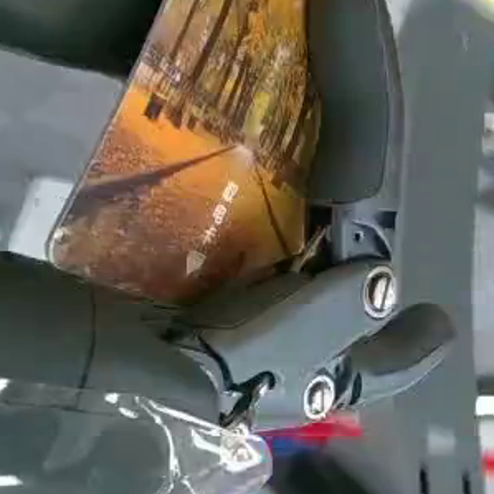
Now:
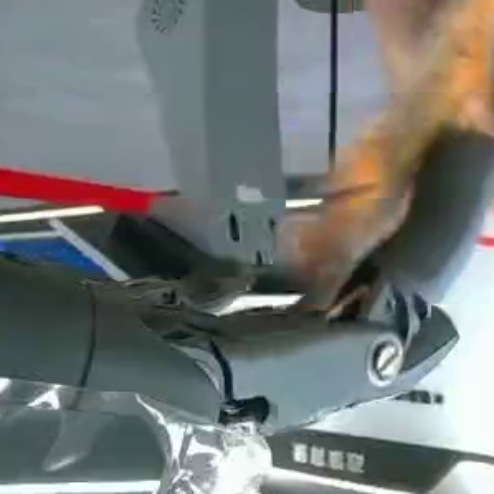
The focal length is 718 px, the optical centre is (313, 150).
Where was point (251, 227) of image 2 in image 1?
[442, 486]
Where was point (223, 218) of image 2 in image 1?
[414, 473]
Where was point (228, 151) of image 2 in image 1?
[420, 388]
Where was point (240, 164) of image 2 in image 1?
[431, 404]
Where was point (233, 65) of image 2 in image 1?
[427, 290]
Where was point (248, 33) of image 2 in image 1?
[443, 256]
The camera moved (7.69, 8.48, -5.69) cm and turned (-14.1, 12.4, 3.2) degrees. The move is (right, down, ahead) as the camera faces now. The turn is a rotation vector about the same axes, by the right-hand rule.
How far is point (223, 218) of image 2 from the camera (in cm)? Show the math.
Same point in image 1: (414, 473)
Lens distortion: small
With the camera's turn undone = (414, 473) rotated by (14.1, -12.4, -3.2) degrees = (267, 275)
Parallax in y = 275 - 218 = 57 px
Pixels from centre = 275 - 150 = 125 px
Depth = (focal length × move down - pixels from centre × move ahead) / parallax = (718 × 8.48 - 125 × (-5.69)) / 57 = (6088.64 - (-711.25)) / 57 = 6799.89 / 57 = 119.3 cm
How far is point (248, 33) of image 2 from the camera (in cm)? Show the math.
Same point in image 1: (443, 256)
Lens distortion: small
With the camera's turn undone = (443, 256) rotated by (14.1, -12.4, -3.2) degrees = (286, 74)
Parallax in y = 74 - 33 = 41 px
Pixels from centre = 74 - 150 = -76 px
Depth = (focal length × move down - pixels from centre × move ahead) / parallax = (718 × 8.48 - (-76) × (-5.69)) / 41 = (6088.64 - 432.44) / 41 = 5656.2 / 41 = 138.0 cm
